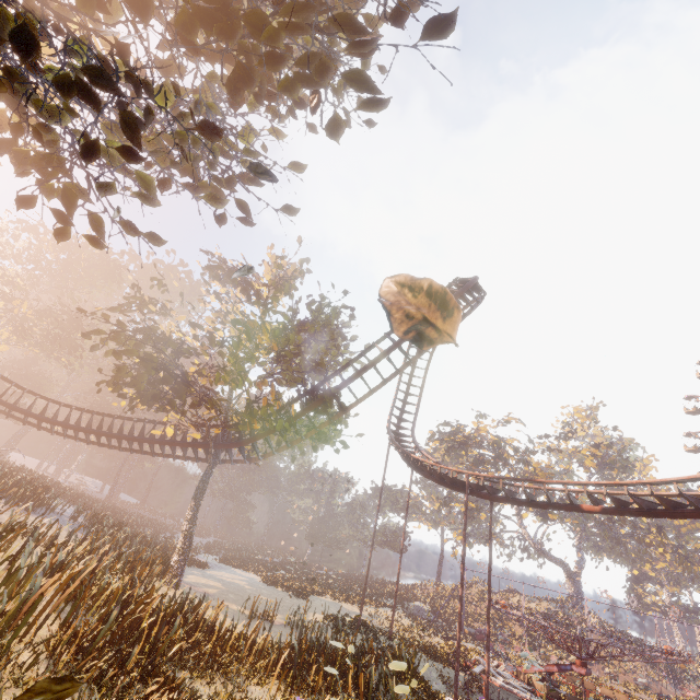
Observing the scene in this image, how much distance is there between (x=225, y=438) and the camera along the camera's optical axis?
21.7m

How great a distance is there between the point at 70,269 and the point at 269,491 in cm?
5432

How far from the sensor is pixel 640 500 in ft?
44.8

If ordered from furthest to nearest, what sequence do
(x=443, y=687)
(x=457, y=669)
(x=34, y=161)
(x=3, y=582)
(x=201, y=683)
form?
(x=443, y=687)
(x=457, y=669)
(x=201, y=683)
(x=3, y=582)
(x=34, y=161)

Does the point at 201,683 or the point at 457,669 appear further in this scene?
the point at 457,669

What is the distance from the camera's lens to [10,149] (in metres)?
5.85

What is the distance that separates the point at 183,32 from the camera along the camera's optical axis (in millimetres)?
3996

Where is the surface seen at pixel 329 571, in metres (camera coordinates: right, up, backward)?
(-3.37, -36.94, -58.38)

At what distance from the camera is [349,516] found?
76875mm

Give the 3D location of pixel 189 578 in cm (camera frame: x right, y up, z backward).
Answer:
(-1074, -1529, -2347)

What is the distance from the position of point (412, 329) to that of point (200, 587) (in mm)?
26458

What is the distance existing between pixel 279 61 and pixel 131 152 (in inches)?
94.5

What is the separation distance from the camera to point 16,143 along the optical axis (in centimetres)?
588

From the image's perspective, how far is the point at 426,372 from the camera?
3114 centimetres

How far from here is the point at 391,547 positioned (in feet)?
230

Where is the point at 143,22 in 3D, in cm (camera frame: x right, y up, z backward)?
(-228, 363, -388)

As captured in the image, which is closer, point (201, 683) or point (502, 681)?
point (201, 683)

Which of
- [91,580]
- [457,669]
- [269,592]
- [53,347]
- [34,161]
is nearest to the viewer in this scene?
[34,161]

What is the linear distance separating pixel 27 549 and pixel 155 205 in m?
8.26

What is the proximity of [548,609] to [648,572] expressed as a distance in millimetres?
41126

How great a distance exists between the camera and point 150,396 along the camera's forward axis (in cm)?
1756

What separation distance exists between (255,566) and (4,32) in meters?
43.6

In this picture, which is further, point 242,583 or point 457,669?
point 242,583
